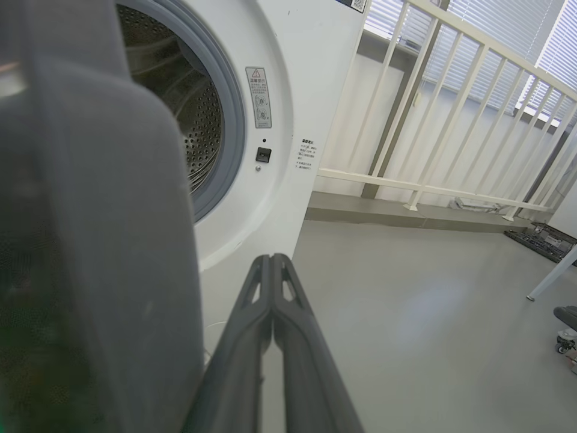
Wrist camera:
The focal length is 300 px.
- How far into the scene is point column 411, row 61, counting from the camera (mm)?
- 1311 mm
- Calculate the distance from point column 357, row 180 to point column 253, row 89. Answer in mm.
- 1206 mm
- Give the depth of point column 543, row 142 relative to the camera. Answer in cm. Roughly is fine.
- 174 cm
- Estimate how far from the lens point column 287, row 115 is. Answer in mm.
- 422 mm
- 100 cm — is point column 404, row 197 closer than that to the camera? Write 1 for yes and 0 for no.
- 0
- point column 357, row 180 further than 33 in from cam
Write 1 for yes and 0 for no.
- 1
